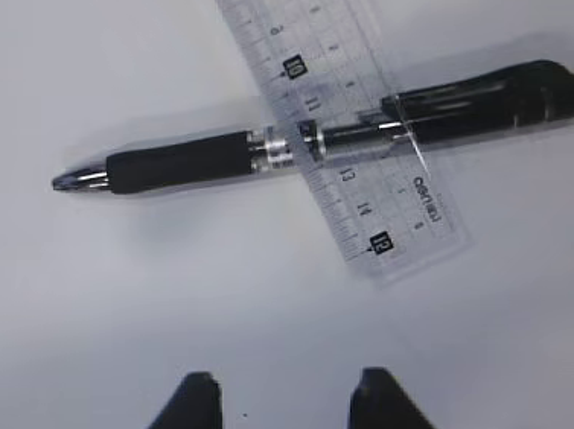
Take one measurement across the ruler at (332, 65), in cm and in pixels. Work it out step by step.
Real span ≈ 3.3 cm
Opposite edges: (267, 97), (376, 44)
Span in pixels = √((376 - 267)² + (97 - 44)²) = 121 px
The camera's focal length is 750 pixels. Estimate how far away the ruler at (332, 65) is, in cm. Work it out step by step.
Depth = focal length · real span / span in pixels = 750 · 3.3 / 121 = 20.5 cm
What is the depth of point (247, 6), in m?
0.191
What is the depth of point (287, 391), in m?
0.215
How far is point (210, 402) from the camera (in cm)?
10.4
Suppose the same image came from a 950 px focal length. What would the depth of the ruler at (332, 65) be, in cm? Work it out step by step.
Depth = focal length · real span / span in pixels = 950 · 3.3 / 121 = 25.9 cm
